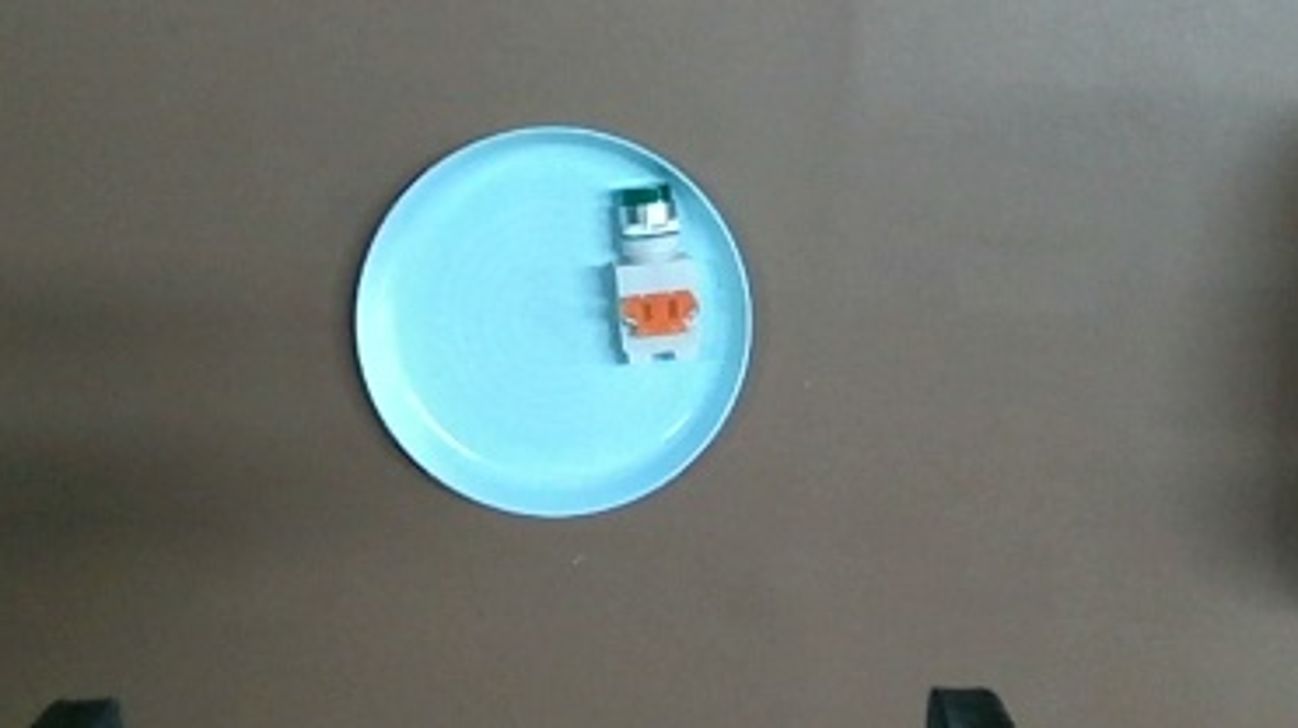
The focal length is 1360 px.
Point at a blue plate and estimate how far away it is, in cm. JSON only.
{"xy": [505, 386], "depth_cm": 64.9}
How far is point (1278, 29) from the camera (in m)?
0.642
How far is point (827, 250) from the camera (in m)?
0.649
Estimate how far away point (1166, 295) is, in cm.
65.4
